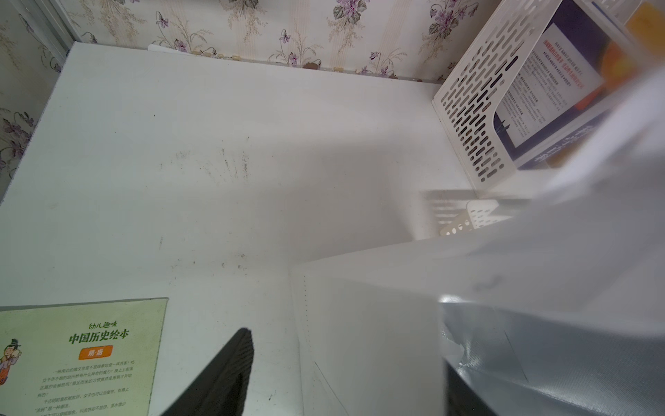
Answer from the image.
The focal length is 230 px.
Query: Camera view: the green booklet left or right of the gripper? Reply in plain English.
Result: The green booklet lies to the gripper's left.
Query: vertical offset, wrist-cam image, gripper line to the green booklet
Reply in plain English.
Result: The TCP, moving up or down in the tool frame to center on the green booklet, needs to go 16.0 centimetres down.
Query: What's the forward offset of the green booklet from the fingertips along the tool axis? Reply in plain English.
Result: The approach depth from the fingertips to the green booklet is about 9.5 centimetres.
